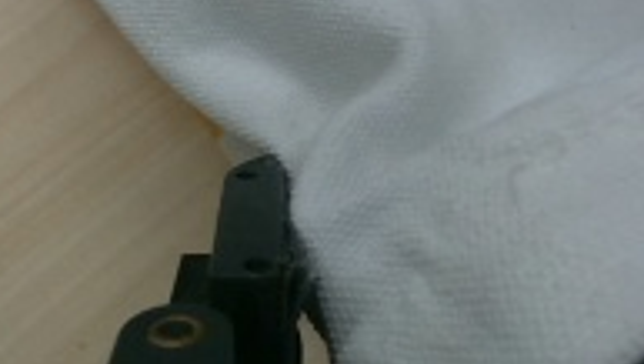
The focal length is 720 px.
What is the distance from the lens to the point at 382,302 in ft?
0.286

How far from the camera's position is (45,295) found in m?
0.156

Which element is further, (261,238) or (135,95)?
(135,95)

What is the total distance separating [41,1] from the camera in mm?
197

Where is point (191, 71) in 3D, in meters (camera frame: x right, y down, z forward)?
(-0.027, -0.023, 0.148)

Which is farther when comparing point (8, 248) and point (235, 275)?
point (8, 248)

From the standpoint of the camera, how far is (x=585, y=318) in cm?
7.3

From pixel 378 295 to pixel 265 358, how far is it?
0.016 meters

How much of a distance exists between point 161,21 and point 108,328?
0.219 feet

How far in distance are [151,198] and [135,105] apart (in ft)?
0.091

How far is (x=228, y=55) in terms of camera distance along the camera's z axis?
14.9 cm

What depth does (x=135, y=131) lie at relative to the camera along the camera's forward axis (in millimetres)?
174

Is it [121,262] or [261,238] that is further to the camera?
[121,262]

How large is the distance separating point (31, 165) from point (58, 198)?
0.013 metres

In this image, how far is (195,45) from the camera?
152mm

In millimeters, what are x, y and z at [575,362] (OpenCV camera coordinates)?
(24, 17, 70)

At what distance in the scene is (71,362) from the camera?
0.485 ft

